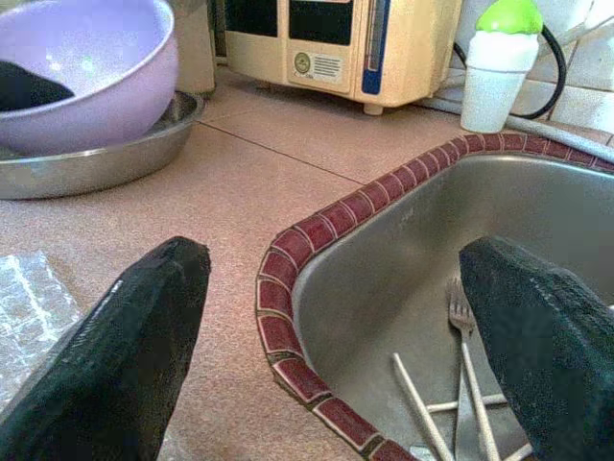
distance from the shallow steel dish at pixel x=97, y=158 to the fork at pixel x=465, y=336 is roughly 319 millimetres
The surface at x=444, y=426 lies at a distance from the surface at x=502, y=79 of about 279 millimetres.
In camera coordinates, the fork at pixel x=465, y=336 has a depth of 343 millimetres.
